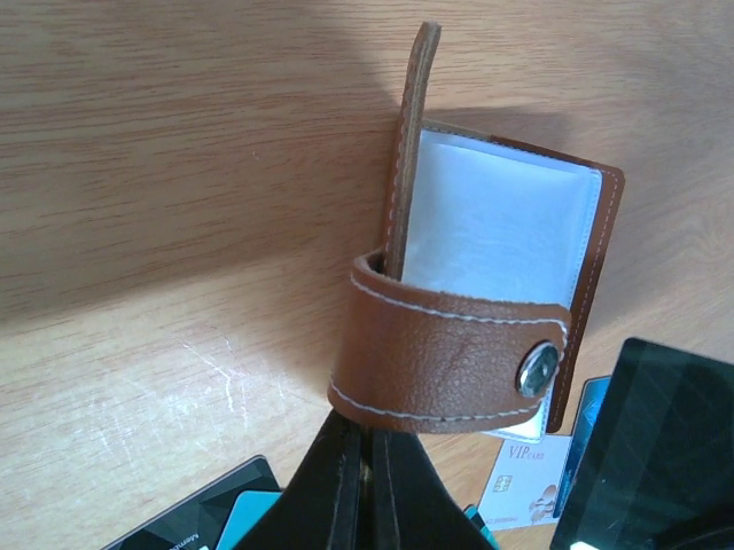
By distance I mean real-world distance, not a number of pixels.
1. For the log: distance between the spot at (499,416) and the spot at (305,276)?
7.9 cm
2. For the log: distance between the spot at (705,173) and the spot at (649,417)?
17.7 cm
3. For the log: distance between the spot at (384,471) and the spot at (493,307)?
3.0 cm
